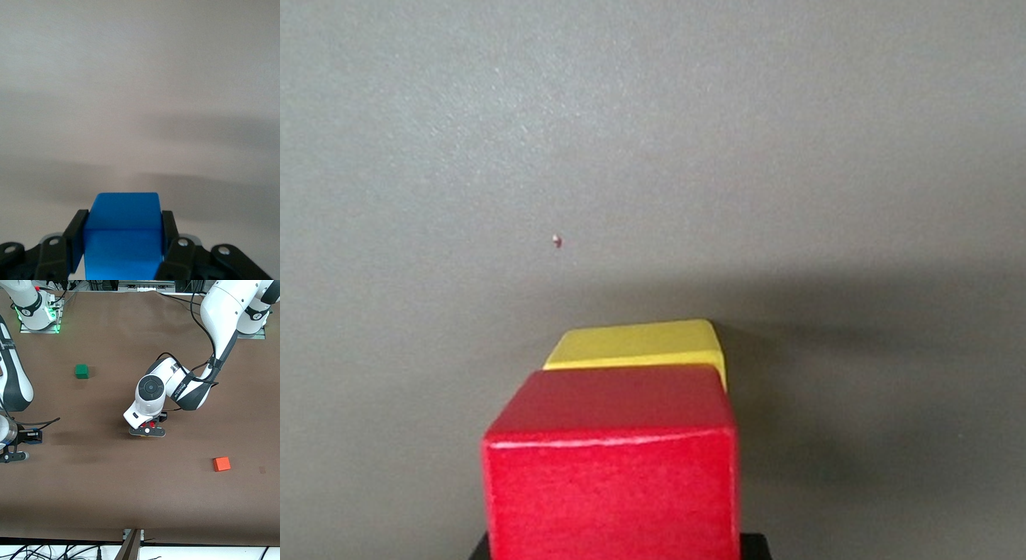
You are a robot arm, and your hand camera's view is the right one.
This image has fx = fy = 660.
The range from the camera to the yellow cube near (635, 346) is 18.6 centimetres.
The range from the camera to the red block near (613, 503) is 12.6 centimetres.
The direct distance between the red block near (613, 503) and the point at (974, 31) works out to 17.7 centimetres.
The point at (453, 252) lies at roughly 21.1 centimetres from the camera.
